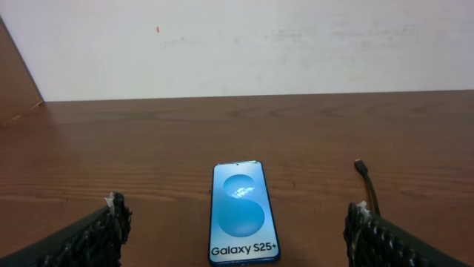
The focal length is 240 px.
Seen from my wrist camera, is the phone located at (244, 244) above or below my line, and how far? Down by 145 mm.
How far forward, along the gripper's axis, is the phone from the tips of the jaws? 106 mm.
What lateral correction lines the TCP up with the phone? Right by 7 mm.
